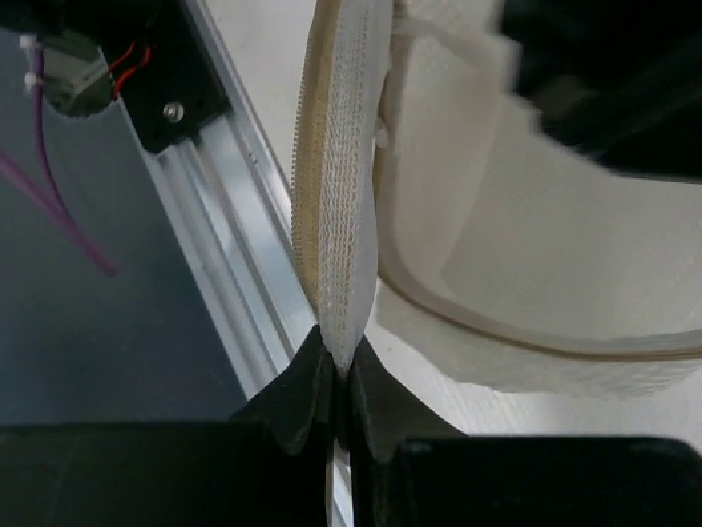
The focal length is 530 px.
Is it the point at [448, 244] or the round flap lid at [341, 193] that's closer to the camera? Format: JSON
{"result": "round flap lid at [341, 193]"}
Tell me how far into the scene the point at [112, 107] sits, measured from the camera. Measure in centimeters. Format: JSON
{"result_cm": 36.7}
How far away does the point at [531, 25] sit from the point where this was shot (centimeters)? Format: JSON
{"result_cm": 7.3}
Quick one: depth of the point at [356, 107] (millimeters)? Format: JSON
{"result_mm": 110}
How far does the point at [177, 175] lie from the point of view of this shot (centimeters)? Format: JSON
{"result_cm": 35.4}
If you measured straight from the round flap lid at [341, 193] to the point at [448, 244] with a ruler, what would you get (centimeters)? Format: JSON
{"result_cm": 14.8}
